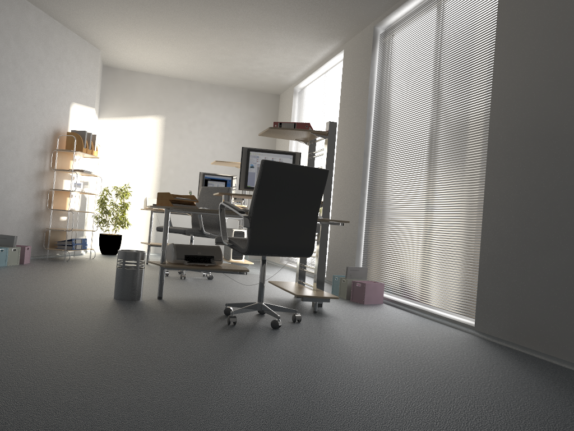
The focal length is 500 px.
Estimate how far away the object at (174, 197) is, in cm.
411.8
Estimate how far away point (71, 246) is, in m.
6.438
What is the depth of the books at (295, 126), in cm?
439.1
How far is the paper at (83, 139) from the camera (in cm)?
647.4
